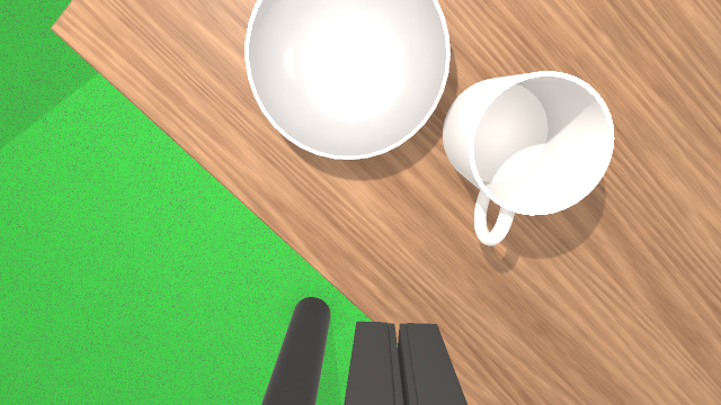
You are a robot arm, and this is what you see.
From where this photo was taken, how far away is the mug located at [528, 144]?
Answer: 38.2 cm
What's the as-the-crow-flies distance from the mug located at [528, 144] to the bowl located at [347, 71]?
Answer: 16.5 cm
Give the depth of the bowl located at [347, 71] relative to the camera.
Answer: 37.1 cm
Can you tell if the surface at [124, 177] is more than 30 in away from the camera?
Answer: Yes
